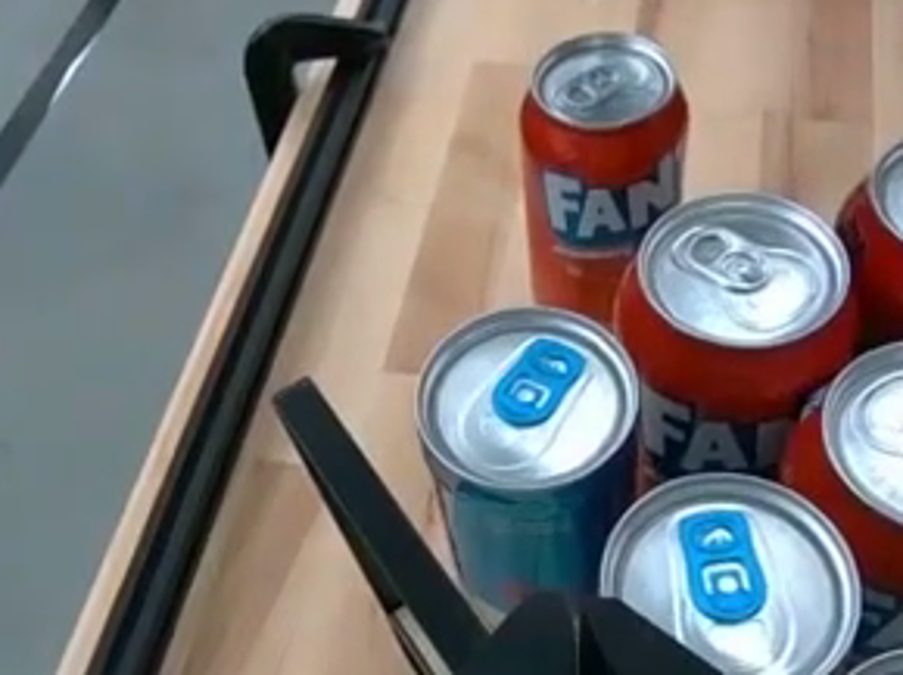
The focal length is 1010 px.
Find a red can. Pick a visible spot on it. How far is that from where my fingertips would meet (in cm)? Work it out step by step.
Where the fingertips would meet: pixel (575, 636), depth ≈ 11.0 cm
Red can: pixel (602, 107), depth ≈ 36.5 cm
Ahead = object depth − fingertip depth = 36.5 − 11.0 = 25.5 cm
Right of the fingertips ≈ 3.4 cm
Down from the fingertips ≈ -14.7 cm
Distance = √(ahead² + right² + down²) = √(25.5² + 3.4² + (-14.7)²) = 29.6 cm
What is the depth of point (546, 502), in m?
0.223
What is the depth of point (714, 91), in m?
0.542
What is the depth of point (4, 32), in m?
2.049
